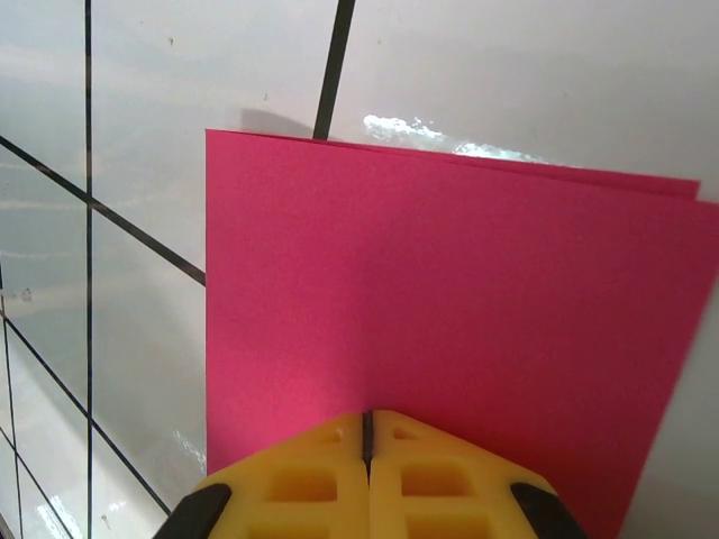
Of pixel (467, 446) and pixel (66, 16), the more remote from the camera is pixel (66, 16).
Pixel (422, 101) appears at a camera distance of 0.08 metres.
The depth at pixel (373, 69) is 0.08 metres.
The direct distance between pixel (544, 365) and pixel (66, 16) works out to 0.17 metres.
The range from the camera to pixel (544, 365) is 0.07 metres.
Between pixel (292, 121) and pixel (648, 336), the object deeper in the scene is pixel (292, 121).
